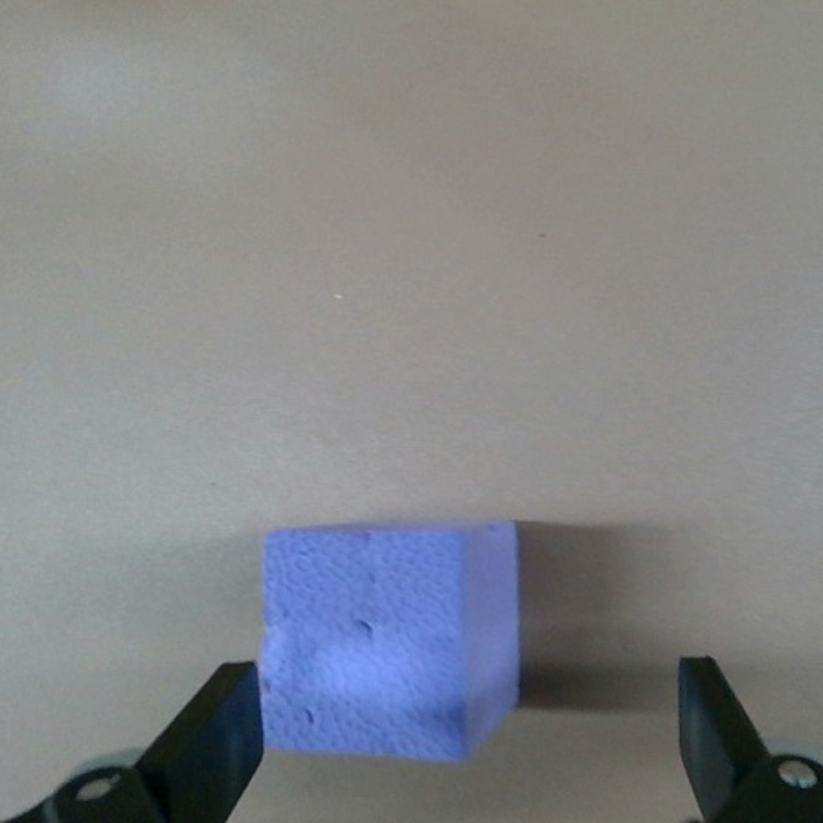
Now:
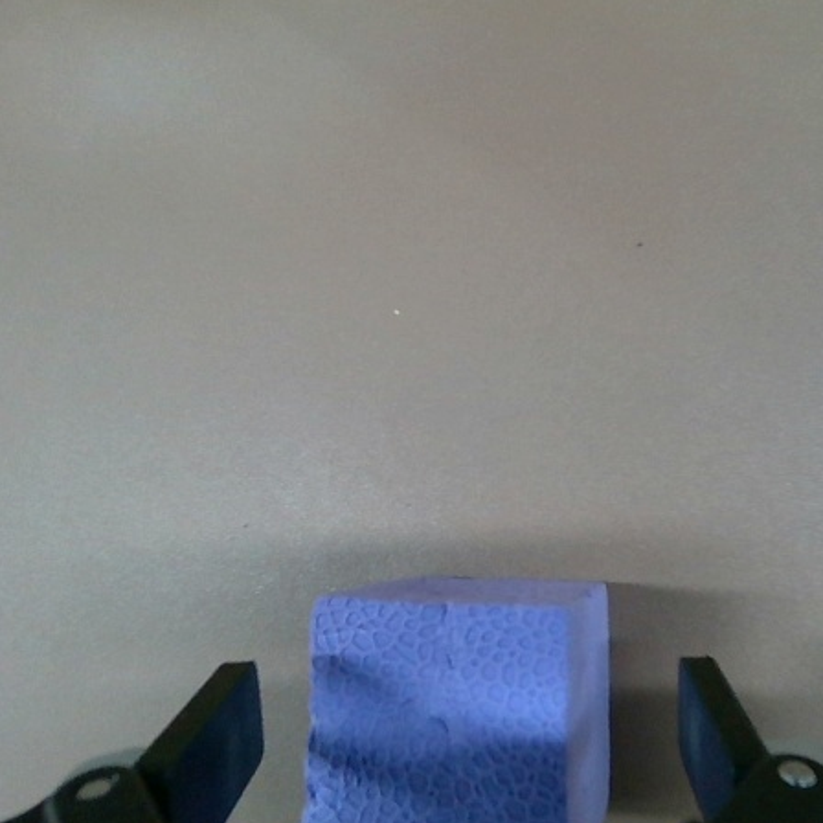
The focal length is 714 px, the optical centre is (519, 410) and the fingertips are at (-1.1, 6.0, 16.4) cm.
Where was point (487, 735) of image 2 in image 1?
[401, 632]
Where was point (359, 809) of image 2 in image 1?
[304, 694]
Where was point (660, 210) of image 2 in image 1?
[559, 205]
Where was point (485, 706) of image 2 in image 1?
[399, 610]
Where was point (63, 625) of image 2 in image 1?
[55, 577]
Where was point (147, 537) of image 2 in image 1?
[128, 496]
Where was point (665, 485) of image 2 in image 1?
[564, 440]
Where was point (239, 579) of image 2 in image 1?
[209, 529]
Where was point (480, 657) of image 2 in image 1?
[395, 572]
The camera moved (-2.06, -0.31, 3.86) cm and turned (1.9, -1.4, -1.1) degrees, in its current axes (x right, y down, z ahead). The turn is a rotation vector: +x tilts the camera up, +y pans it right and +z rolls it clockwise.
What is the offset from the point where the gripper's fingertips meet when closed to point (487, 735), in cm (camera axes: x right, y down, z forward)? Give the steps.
Match in image 1: (401, 632)
Lens distortion: small
Without the rotation = (401, 632) rotated by (-1.9, 1.4, 1.1) degrees = (413, 655)
Shift in y = 655 − 735 = -80 px
Pixels from centre = 655 − 410 = 245 px
Depth = (focal length × move down − pixels from centre × move ahead) / shift = (714 × (-0.31) − 245 × 3.86) / (-80) = (-221.34 − 945.7) / (-80) = -1167.04 / (-80) = 14.6 cm
Right of the camera = (x − centre x) × depth / focal length = (487 − 519) × 14.6 / 714 = -0.7 cm
Down from the camera = (y − centre y) × depth / focal length = (735 − 410) × 14.6 / 714 = 6.6 cm
From the fingertips = (right, down, depth) − fingertips = (-0.7, 6.6, 14.6) − (-1.1, 6.0, 16.4) = (0.4, 0.6, -1.8) cm
If I closed now, would that point be between the fingertips? yes
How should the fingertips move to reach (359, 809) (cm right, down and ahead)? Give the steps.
Match in image 1: (304, 694)
Lens distortion: small
Without the rotation = (304, 694) rotated by (-1.9, 1.4, 1.1) degrees = (314, 716)
Shift in y = 716 − 809 = -93 px
Pixels from centre = 716 − 410 = 306 px
Depth = (focal length × move down − pixels from centre × move ahead) / shift = (714 × (-0.31) − 306 × 3.86) / (-93) = (-221.34 − 1181.16) / (-93) = -1402.5 / (-93) = 15.1 cm
Right of the camera = (x − centre x) × depth / focal length = (359 − 519) × 15.1 / 714 = -3.4 cm
Down from the camera = (y − centre y) × depth / focal length = (809 − 410) × 15.1 / 714 = 8.4 cm
From the fingertips = (right, down, depth) − fingertips = (-3.4, 8.4, 15.1) − (-1.1, 6.0, 16.4) = (-2.3, 2.4, -1.3) cm
If I closed now, would that point be between the fingertips? no
